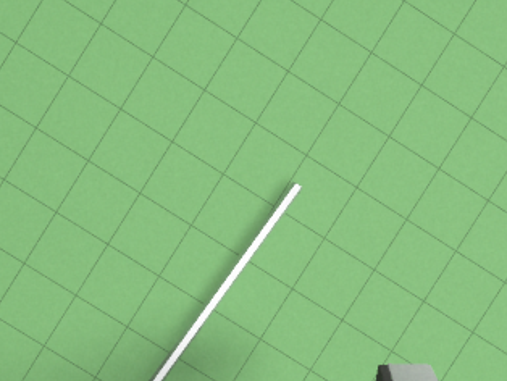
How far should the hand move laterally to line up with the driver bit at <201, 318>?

right: 1.2cm

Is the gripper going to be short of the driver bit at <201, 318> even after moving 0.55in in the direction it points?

yes

